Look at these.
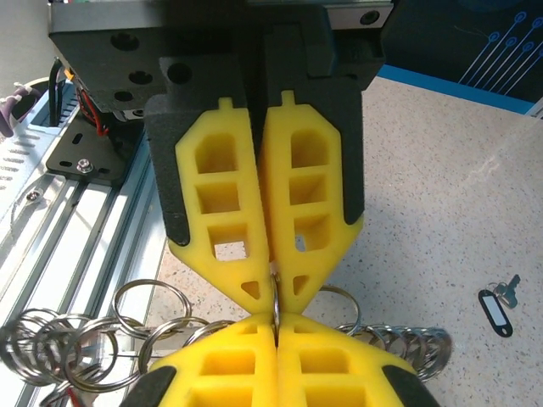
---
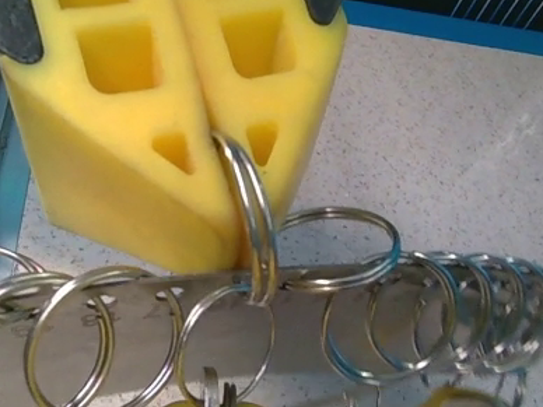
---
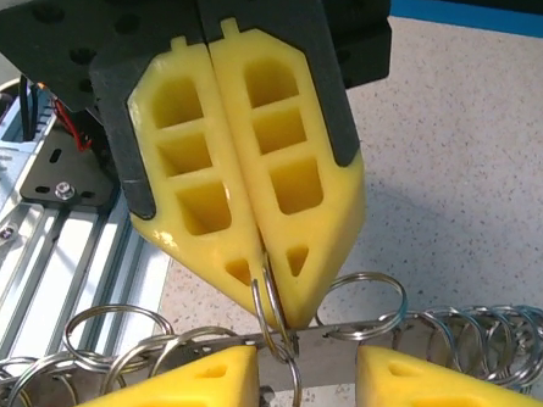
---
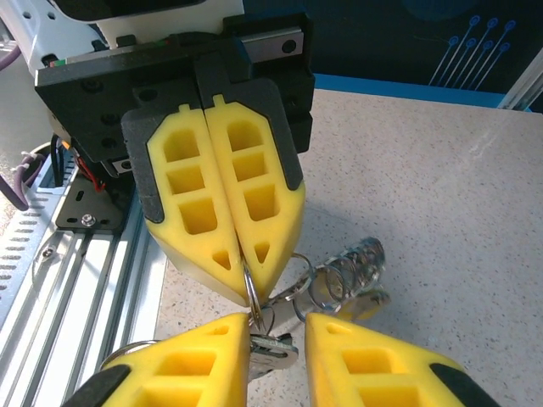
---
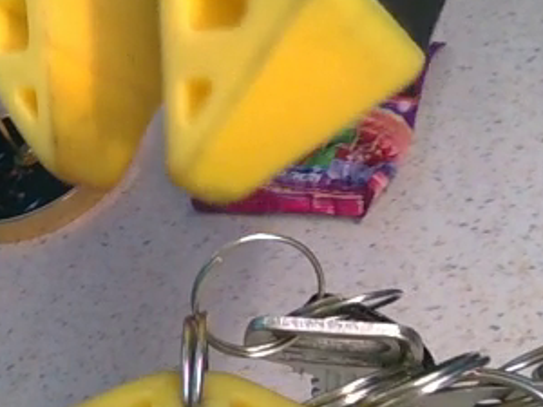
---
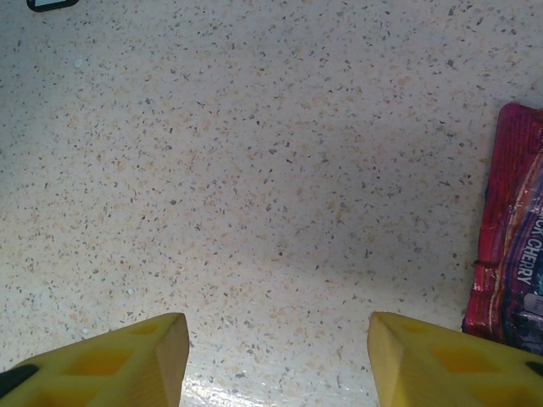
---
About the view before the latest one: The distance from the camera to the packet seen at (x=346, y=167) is 41 centimetres.
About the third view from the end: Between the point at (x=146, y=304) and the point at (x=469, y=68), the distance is 75 centimetres.
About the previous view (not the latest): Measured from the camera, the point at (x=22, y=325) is 43 centimetres away.
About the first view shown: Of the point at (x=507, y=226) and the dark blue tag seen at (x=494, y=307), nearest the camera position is the dark blue tag seen at (x=494, y=307).
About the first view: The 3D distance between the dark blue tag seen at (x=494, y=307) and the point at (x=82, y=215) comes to 41 centimetres.
